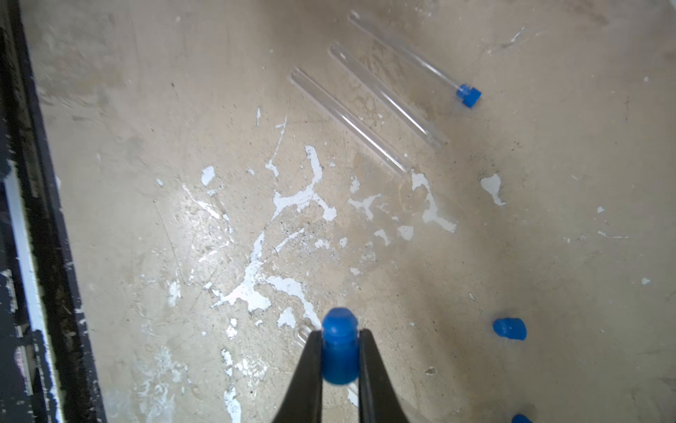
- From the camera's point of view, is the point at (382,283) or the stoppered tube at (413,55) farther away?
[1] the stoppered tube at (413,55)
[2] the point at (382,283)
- 1
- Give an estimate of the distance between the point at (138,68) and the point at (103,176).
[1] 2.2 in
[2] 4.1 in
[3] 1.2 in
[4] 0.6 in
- 2
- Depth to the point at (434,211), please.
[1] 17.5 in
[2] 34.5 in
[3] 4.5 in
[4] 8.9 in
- 4
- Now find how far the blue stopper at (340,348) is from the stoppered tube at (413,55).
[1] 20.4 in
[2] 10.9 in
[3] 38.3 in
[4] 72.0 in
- 2
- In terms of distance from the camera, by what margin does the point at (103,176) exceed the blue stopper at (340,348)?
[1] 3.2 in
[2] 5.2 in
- 2
